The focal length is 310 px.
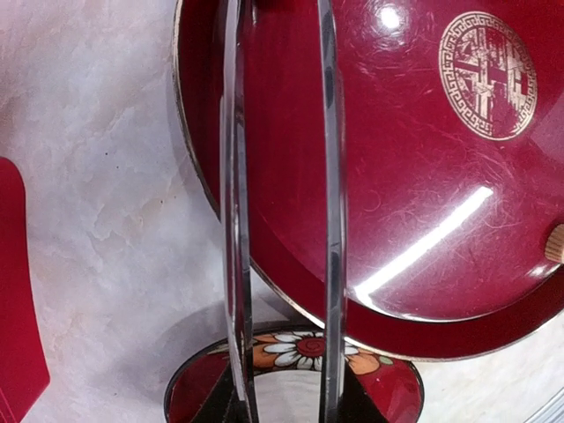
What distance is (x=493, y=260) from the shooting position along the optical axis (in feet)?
0.489

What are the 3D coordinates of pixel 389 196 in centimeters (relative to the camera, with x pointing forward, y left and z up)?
(14.0, -5.0, 0.7)

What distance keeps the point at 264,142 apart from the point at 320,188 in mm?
32

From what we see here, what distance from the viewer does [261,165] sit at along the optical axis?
0.134 metres

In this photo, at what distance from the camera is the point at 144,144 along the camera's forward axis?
13.4 centimetres

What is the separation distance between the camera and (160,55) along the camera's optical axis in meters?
0.124

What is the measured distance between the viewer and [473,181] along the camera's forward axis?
0.139 m

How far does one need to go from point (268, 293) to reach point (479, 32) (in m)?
0.176

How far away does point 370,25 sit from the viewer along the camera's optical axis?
0.398ft

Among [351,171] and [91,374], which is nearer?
[351,171]

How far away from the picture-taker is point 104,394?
17.2 cm

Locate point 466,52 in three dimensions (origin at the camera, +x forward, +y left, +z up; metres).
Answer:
(0.123, -0.092, 0.080)

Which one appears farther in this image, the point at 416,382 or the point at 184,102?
the point at 416,382

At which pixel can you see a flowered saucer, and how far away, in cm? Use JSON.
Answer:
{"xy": [304, 347], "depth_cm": 15.0}

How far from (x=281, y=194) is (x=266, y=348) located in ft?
0.259

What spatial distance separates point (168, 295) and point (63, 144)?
9.8 cm

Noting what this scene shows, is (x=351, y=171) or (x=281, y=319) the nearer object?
(x=351, y=171)

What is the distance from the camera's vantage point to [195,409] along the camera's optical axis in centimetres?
15.7
